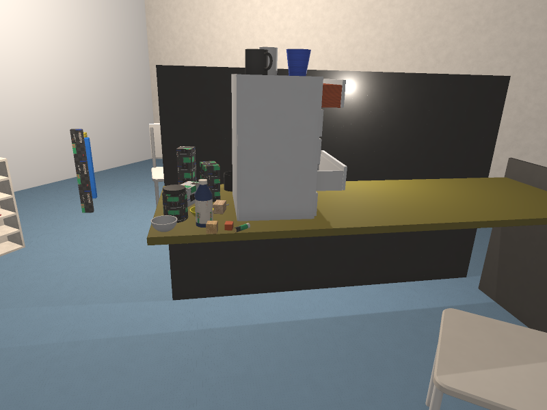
[request] If I'm looking through this camera, how far away is the jar at [175, 201]? (Unit: m) Round it. Digits only.
[reply] 1.4
[request] Figure out whether the box at [186, 164] or the cup at [298, 61] is nearer the camera.
[reply] cup
[request] How far would I have to move to get from the cup at [298, 61] to the box at [186, 164] in a straight line? (Unit: m) Round it. Digits only.
[reply] 0.7
[request] Is the gap between the camera and the point at [344, 186] smaller than 3 metres? Answer yes or no.
[reply] yes
[request] What's the camera's distance to the point at [248, 63]? (Unit: m) Round it. Digits only.
[reply] 1.3
[request] camera to the point at [430, 209] distance pls
(Unit: m) Round it. Digits only.
[reply] 1.6
[request] How distant is the point at [430, 209] from the jar at [175, 201]? (Unit: m) Round it. Digits only.
[reply] 1.1
[request] Which one is more distant from the lens: the point at [537, 244] or the point at [238, 208]?
[reply] point at [537, 244]
